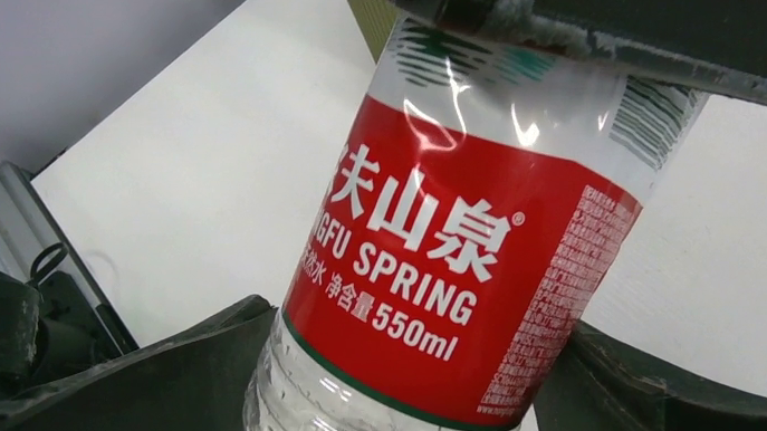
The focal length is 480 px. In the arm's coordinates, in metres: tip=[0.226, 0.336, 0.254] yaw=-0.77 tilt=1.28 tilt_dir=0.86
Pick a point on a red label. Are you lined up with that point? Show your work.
Red label: at (471, 229)
Spot straight below the gripper: (395, 309)
Offset right in the picture ≈ 0.028 m
Offset up in the picture ≈ -0.006 m (measured in the arm's xy plane; from this camera angle, the point appears above the landing spot)
Picture right, in the arm's axes = (cos(yaw), sin(yaw)) = (cos(-0.77), sin(-0.77)) = (0.718, -0.696)
Picture up, in the arm's axes = (-sin(yaw), cos(yaw)) = (0.696, 0.718)
Move = offset right × picture right + offset up × picture up = 0.028 × (0.718, -0.696) + (-0.006) × (0.696, 0.718) = (0.016, -0.024) m
New position = tip + move = (0.226, 0.336) + (0.016, -0.024) = (0.242, 0.312) m
Distance to move = √(0.016² + (-0.024)²) = 0.029 m
Lined up (within 0.02 m)? 0.029 ≥ 0.02, so no
